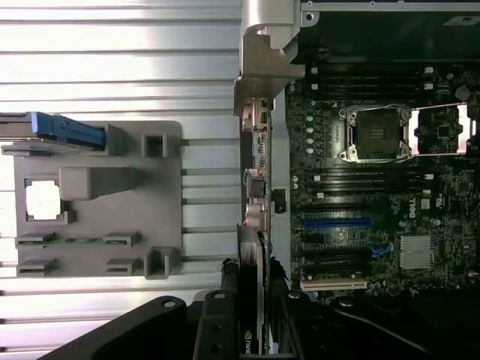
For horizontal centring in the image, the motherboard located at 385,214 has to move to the left.
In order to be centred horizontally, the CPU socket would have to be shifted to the left.
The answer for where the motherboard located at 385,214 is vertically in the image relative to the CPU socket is down.
